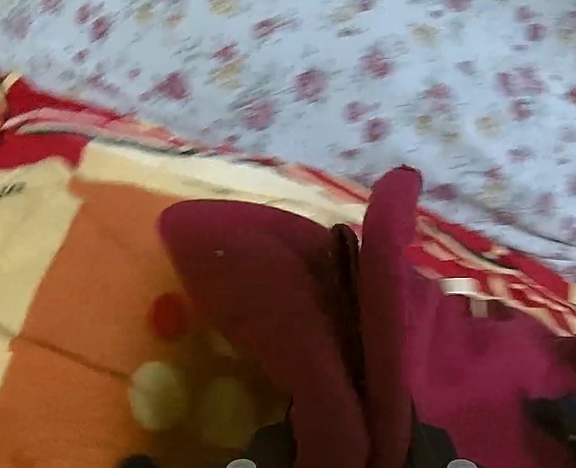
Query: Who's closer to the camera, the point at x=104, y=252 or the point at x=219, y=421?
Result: The point at x=219, y=421.
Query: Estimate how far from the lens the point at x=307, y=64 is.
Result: 30.6 centimetres.
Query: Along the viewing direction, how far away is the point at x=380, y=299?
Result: 10.5 centimetres.
